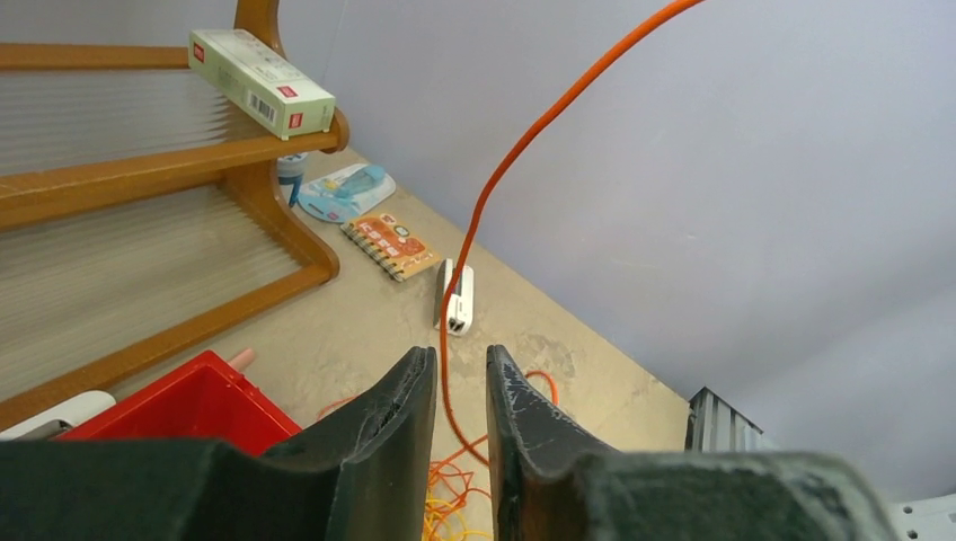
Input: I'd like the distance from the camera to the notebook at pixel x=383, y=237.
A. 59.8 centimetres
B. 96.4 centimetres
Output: A. 59.8 centimetres
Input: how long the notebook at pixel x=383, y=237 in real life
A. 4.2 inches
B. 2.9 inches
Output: A. 4.2 inches
